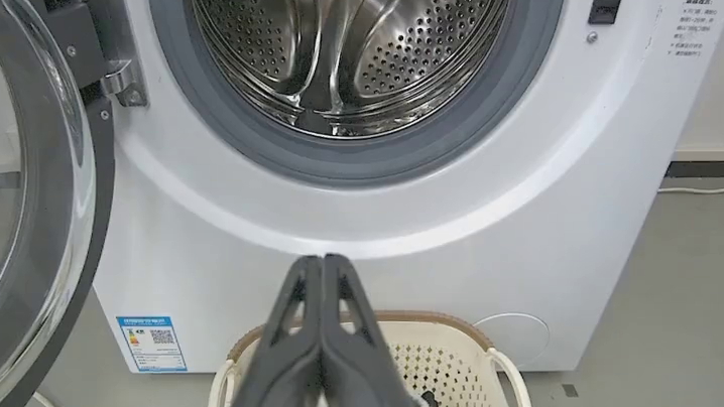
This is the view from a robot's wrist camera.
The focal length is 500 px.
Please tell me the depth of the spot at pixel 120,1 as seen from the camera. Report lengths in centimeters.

40.3

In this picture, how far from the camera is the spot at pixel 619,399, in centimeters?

65.9

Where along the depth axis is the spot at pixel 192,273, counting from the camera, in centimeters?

54.0

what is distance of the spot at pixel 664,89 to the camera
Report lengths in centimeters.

44.1

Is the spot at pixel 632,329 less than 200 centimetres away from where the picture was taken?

Yep

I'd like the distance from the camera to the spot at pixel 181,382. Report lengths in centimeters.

66.4

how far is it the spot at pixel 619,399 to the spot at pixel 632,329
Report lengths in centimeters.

14.4

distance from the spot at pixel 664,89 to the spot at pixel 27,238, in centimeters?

52.1

